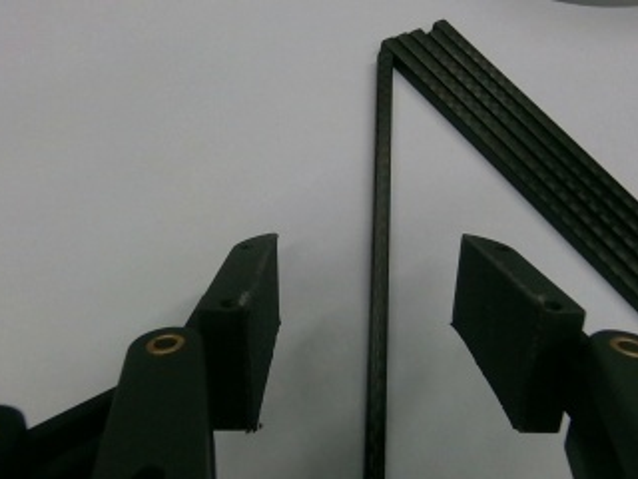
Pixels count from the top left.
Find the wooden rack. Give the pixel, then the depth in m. I can't spot any wooden rack.
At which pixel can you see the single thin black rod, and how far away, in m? x=379, y=180, 0.15 m
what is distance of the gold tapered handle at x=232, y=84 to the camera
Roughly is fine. I can't tell, because I don't see any gold tapered handle.
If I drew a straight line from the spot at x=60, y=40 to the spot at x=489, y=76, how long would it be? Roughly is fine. 0.17 m.
